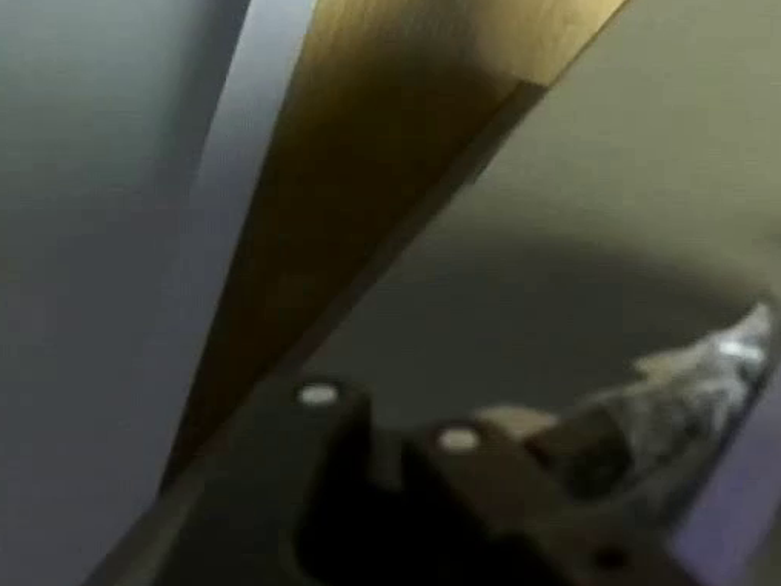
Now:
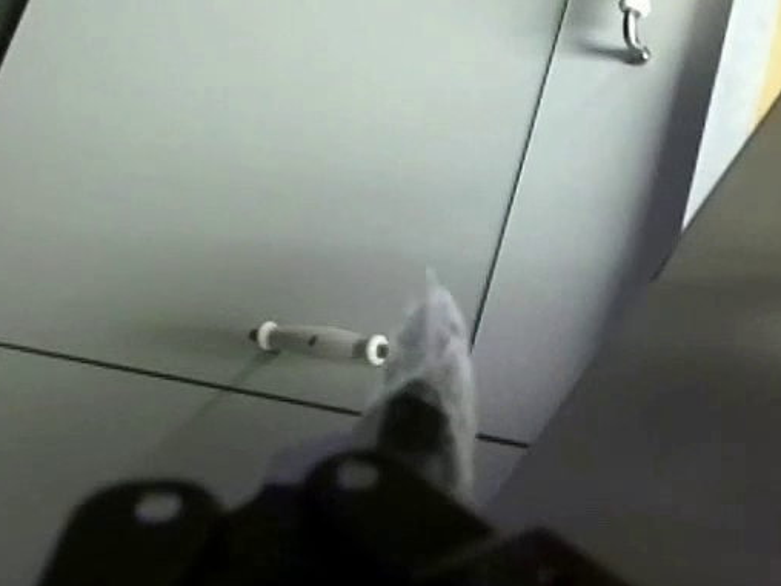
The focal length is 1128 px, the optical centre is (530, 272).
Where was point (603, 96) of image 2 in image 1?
out of view
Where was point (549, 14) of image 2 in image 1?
out of view
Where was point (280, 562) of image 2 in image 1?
on the gripper
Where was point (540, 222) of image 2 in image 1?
out of view
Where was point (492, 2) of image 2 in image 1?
out of view
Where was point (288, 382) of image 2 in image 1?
out of view
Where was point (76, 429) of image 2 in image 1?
out of view
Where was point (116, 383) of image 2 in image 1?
out of view
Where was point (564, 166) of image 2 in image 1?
out of view
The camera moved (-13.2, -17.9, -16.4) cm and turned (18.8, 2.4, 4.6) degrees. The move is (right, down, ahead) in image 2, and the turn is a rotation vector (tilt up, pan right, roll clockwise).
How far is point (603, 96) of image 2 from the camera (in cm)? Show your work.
Match in image 1: out of view, so can't triangulate
Estimated depth ≈ 60.2 cm
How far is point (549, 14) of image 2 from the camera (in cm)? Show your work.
Match in image 1: out of view, so can't triangulate
Estimated depth ≈ 64.1 cm
